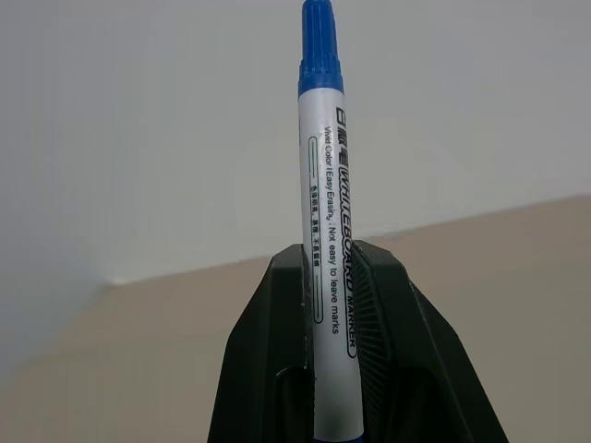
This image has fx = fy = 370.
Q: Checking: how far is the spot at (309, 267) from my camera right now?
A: approximately 9.0cm
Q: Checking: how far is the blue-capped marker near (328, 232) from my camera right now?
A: approximately 9.1cm
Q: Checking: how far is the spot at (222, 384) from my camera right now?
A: approximately 5.8cm
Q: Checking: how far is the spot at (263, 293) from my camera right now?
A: approximately 7.2cm
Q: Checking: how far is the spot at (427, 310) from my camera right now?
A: approximately 6.7cm
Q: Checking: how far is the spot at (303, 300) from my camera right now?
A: approximately 6.8cm
